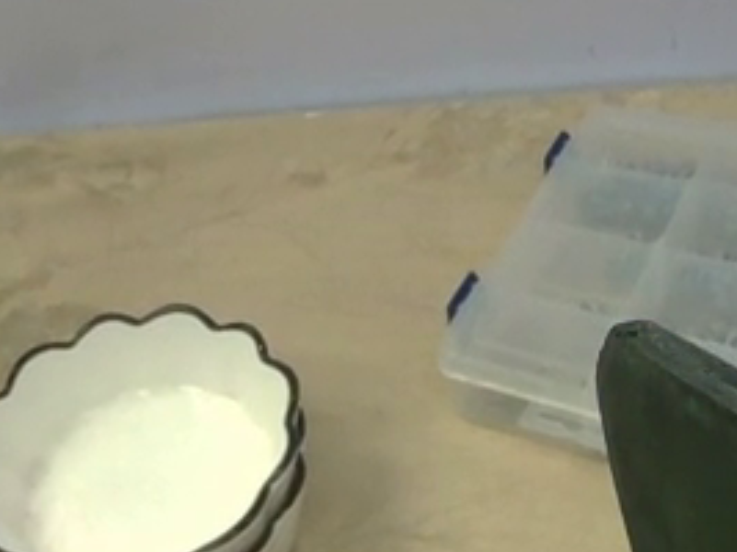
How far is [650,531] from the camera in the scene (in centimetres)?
13.7

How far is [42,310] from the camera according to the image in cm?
64.9

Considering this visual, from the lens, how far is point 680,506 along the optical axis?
12.7cm

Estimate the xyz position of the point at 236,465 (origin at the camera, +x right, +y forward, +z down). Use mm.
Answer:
(-57, 505, 79)

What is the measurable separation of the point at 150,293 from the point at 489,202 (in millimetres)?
192

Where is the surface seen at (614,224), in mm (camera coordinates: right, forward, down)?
(115, 583, -25)

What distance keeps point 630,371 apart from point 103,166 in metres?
0.640

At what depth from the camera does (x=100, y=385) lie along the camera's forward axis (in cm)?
53.0

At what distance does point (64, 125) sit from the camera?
818 mm

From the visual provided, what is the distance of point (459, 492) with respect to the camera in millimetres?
521

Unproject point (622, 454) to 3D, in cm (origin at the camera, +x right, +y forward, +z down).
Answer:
(3.0, 14.7, 2.1)

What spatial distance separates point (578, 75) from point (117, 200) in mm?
298

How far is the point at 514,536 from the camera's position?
50.0cm

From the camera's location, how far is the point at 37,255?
68.8cm

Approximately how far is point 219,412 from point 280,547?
0.074 meters

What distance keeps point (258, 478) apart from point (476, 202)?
23.6 cm

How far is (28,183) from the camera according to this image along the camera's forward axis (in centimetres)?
74.3
